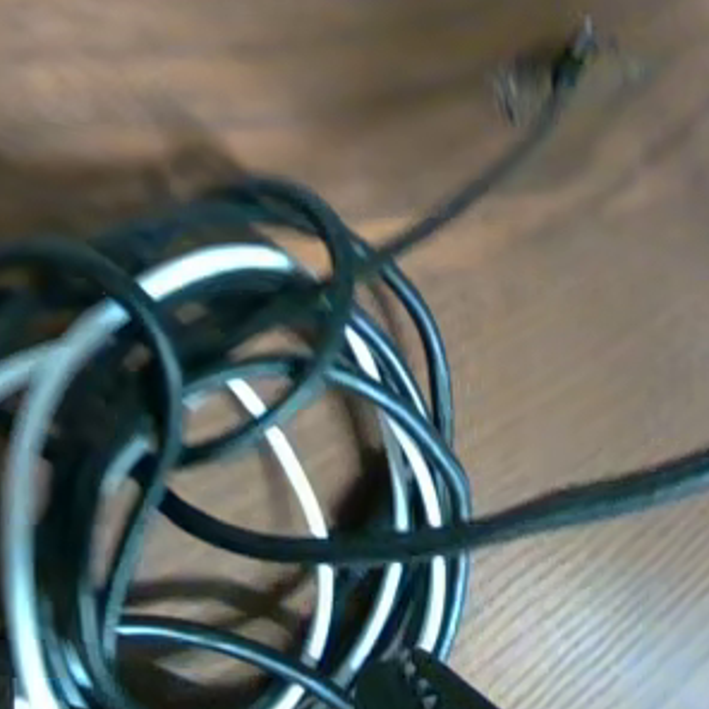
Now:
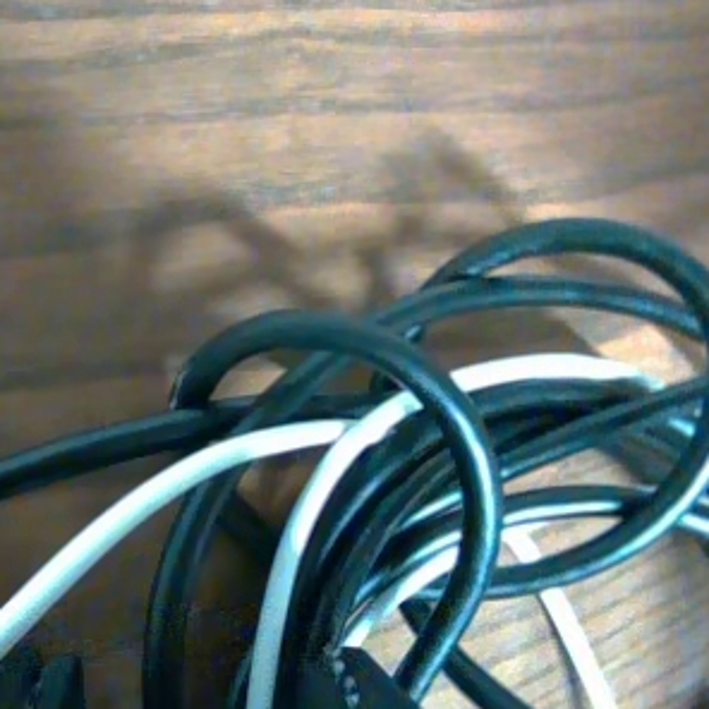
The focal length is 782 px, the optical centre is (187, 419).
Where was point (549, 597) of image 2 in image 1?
[278, 429]
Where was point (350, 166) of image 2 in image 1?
[106, 101]
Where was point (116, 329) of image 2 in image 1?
out of view
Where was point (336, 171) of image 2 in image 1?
[95, 106]
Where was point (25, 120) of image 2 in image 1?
out of view
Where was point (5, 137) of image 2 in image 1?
out of view
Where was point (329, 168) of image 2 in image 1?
[89, 104]
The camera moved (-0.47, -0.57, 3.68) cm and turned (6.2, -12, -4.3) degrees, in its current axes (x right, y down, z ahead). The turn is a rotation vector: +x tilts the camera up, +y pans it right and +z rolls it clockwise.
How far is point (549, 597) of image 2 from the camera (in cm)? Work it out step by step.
In image 1: (278, 429)
Lens distortion: small
With the camera's turn undone = (278, 429) rotated by (-6.2, 12, 4.3) degrees = (448, 530)
Disparity in x = 448 - 549 = -101 px
Pixels from centre = 448 - 187 = 261 px
Depth = (focal length · move right - pixels from centre · move ahead) / disparity = (782 · (-0.47) - 261 · 3.68) / (-101) = (-367.54 - 960.48) / (-101) = -1328.02 / (-101) = 13.1 cm
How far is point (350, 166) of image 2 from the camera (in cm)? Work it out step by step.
In image 1: (106, 101)
Lens distortion: small
With the camera's turn undone = (106, 101) rotated by (-6.2, 12, 4.3) degrees = (291, 196)
Disparity in x = 291 - 350 = -59 px
Pixels from centre = 291 - 187 = 104 px
Depth = (focal length · move right - pixels from centre · move ahead) / disparity = (782 · (-0.47) - 104 · 3.68) / (-59) = (-367.54 - 382.72) / (-59) = -750.26 / (-59) = 12.7 cm
